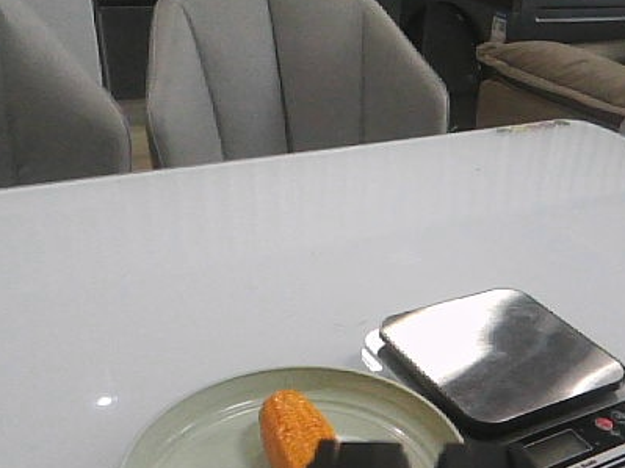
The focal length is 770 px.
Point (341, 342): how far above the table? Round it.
Its height is 0 cm.
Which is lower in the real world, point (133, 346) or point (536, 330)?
It's point (133, 346).
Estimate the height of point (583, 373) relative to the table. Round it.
Its height is 4 cm.
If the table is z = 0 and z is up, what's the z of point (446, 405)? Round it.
It's 3 cm up.
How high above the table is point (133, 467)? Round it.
It's 3 cm up.
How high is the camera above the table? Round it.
The camera is at 33 cm.
